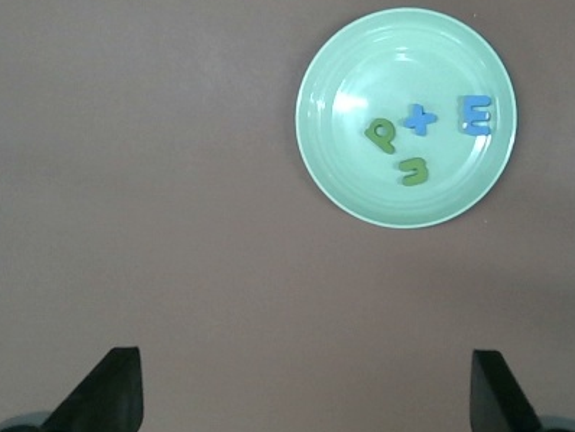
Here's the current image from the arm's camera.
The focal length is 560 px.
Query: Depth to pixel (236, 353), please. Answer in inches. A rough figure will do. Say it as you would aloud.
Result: Twenty-three inches
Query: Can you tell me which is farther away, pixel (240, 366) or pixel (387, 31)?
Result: Pixel (240, 366)
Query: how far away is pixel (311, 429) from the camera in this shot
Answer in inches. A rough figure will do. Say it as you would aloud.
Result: Twenty-three inches
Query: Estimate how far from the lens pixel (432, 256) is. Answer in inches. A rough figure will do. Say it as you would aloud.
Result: Twenty-one inches
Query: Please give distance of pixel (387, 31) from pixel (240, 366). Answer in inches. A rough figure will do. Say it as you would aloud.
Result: Fourteen inches
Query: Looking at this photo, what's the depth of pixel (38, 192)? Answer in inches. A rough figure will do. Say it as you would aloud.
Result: Twenty-four inches
